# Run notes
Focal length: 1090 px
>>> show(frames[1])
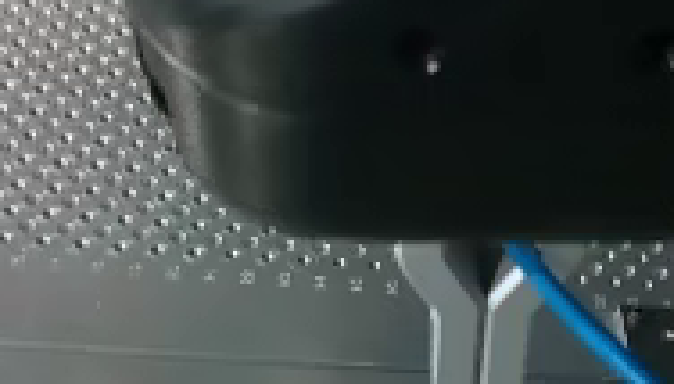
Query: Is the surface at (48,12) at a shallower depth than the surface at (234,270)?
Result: no
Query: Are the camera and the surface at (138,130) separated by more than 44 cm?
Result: yes
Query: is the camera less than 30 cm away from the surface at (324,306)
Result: no
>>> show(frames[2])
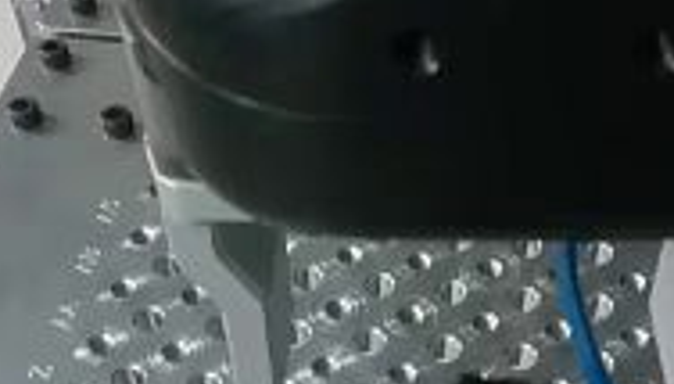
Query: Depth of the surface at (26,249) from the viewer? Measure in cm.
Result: 31.5 cm
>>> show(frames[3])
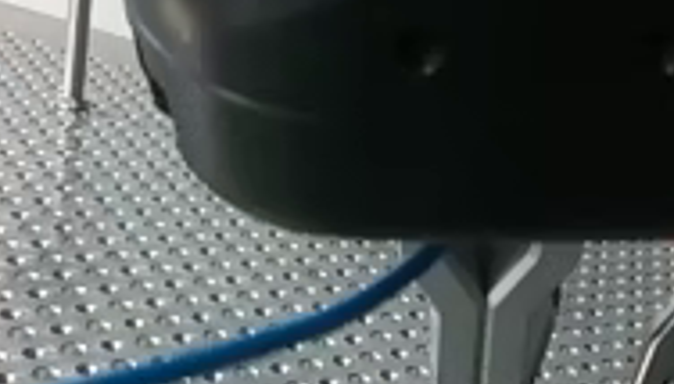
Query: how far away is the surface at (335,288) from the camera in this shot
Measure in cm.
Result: 49.1 cm
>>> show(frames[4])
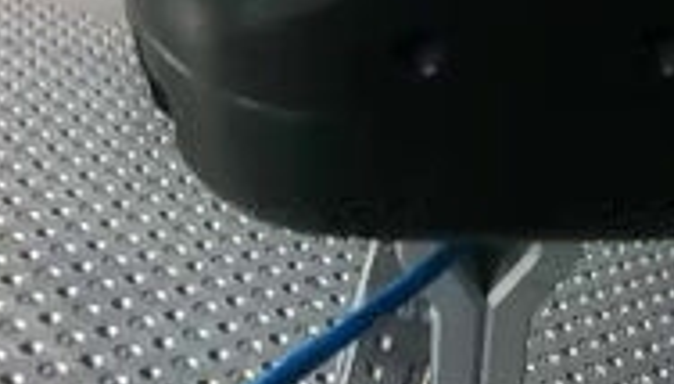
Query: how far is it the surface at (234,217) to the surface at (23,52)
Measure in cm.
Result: 19.7 cm
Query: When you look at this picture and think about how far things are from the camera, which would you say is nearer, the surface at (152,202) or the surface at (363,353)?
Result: the surface at (363,353)
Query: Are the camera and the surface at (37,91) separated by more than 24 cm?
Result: yes
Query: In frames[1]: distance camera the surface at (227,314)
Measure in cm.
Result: 57.6 cm
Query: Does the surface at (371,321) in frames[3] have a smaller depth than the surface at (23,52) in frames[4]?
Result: yes
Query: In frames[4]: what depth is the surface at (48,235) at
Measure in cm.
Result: 44.5 cm
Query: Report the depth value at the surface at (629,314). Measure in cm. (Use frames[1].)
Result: 59.8 cm
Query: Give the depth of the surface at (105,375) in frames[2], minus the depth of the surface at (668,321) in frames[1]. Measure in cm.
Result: -31.5 cm
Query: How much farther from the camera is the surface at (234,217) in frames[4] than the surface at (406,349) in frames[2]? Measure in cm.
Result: 21.3 cm
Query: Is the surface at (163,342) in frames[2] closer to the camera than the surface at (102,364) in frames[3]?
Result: yes
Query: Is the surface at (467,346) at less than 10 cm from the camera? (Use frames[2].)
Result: no
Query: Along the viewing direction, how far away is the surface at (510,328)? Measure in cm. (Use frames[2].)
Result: 28.7 cm
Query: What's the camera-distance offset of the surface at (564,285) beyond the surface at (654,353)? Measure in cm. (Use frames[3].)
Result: 37.9 cm
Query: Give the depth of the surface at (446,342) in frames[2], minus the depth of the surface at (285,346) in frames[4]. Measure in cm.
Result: -11.9 cm
